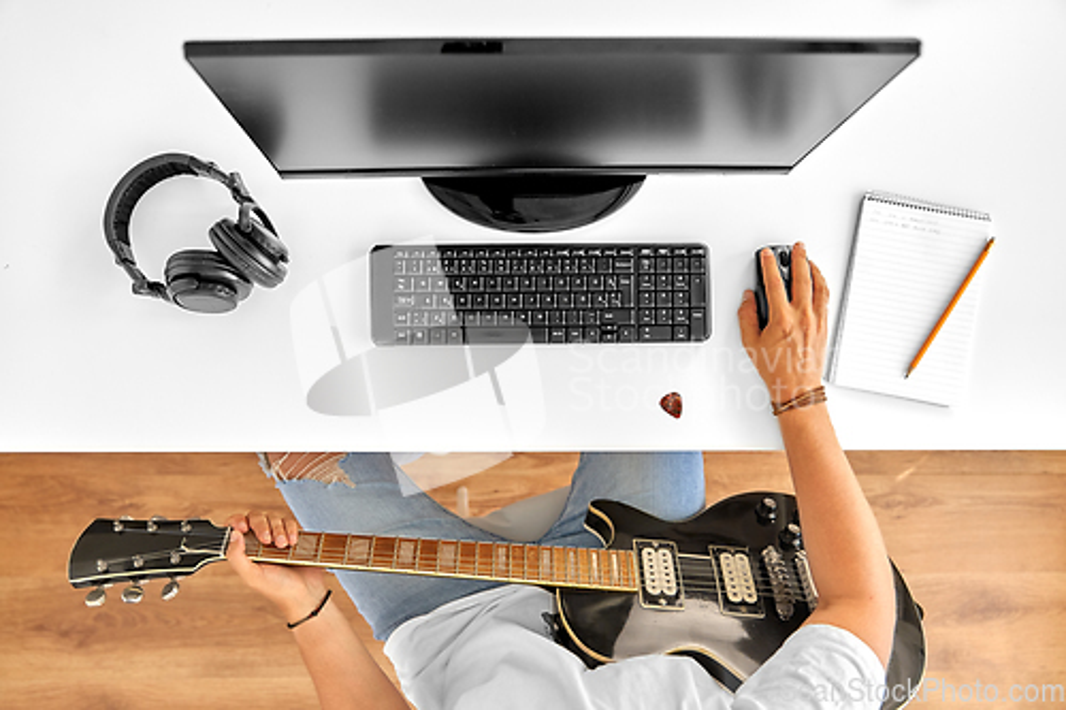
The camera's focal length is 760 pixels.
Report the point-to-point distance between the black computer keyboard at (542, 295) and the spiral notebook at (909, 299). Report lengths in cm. 39.0
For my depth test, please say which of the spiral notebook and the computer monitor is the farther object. spiral notebook
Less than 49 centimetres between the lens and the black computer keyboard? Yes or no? No
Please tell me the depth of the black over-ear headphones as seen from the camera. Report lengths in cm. 72.3
